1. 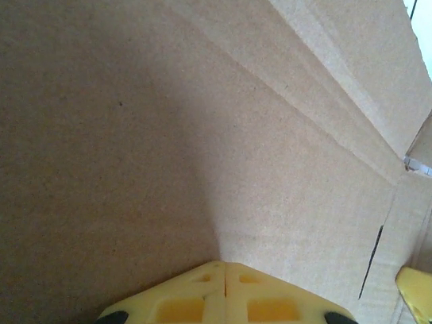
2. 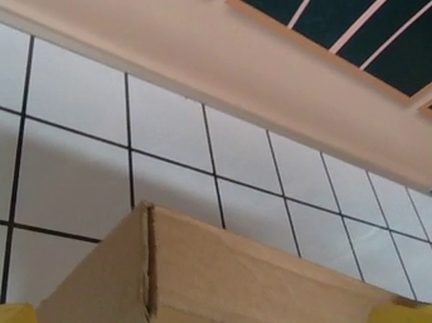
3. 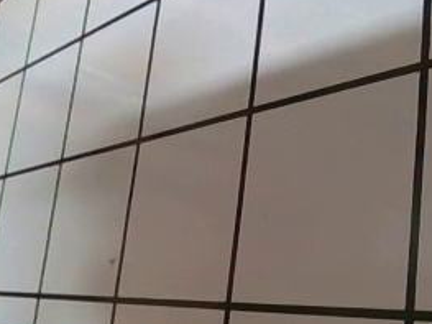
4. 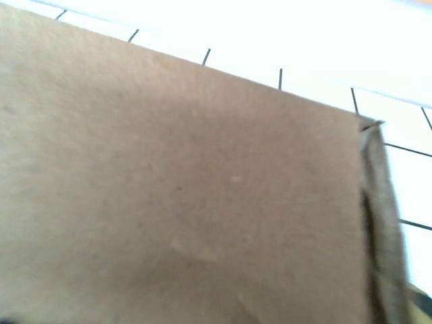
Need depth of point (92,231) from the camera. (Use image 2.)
38.1 cm.
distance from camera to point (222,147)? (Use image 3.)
34.7 cm.
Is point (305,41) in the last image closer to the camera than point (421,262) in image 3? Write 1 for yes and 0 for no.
0
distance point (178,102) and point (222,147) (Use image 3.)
5.6 cm.
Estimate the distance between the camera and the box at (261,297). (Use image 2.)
22.0 cm.
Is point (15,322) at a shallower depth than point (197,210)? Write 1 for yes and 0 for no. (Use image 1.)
1
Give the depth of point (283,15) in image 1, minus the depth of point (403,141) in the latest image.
-21.4 cm.
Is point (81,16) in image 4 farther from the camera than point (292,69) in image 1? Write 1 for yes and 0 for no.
1
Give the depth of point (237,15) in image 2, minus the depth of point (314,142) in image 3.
22.4 cm.
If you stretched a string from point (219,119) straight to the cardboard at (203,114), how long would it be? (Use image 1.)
0.6 cm.
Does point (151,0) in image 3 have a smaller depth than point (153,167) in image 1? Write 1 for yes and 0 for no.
0
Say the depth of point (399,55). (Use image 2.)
61.4 cm.
